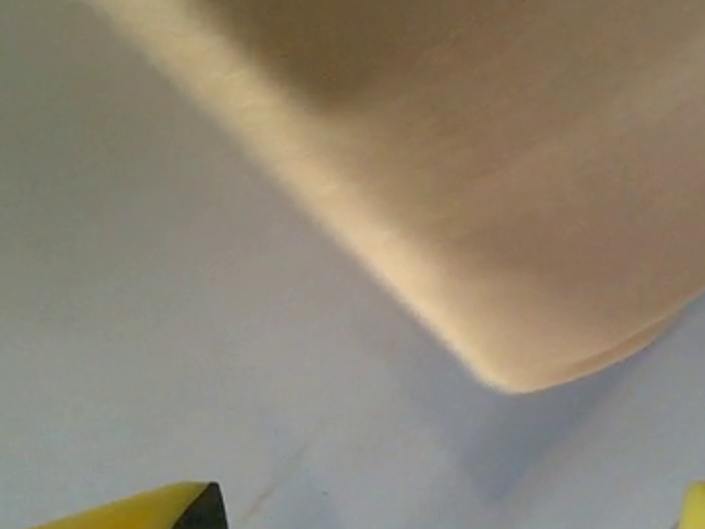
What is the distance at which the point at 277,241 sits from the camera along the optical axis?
134 mm

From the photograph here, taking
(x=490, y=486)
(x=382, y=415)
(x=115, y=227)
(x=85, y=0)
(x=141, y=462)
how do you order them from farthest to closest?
1. (x=490, y=486)
2. (x=382, y=415)
3. (x=141, y=462)
4. (x=115, y=227)
5. (x=85, y=0)

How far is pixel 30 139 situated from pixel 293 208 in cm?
4.4

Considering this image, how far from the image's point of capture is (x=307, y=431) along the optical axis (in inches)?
7.13

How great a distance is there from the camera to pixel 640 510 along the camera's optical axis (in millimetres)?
436

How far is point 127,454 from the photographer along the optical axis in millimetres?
152

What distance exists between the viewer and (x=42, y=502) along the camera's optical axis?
14.9 centimetres

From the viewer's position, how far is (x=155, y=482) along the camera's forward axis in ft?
0.53

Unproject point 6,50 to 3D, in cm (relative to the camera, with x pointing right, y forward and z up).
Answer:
(-3.9, 9.0, 2.4)

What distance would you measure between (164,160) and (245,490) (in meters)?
0.10

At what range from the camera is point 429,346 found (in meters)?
0.19

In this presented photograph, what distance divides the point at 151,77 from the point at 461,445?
6.48 inches

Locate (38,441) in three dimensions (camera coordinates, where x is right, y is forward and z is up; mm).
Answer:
(-52, 137, -29)

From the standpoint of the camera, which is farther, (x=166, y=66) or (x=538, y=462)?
(x=538, y=462)

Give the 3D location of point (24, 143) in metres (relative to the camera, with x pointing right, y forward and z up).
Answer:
(-0.040, 0.099, 0.015)

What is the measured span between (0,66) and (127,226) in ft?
0.10

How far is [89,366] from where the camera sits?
5.16 inches

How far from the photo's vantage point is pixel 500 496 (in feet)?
0.94

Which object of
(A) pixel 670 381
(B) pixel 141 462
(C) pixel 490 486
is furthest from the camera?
(A) pixel 670 381

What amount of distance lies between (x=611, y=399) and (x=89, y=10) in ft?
0.80

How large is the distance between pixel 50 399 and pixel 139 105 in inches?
2.16

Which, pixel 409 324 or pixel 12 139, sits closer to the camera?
pixel 12 139

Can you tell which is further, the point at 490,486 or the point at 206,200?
the point at 490,486
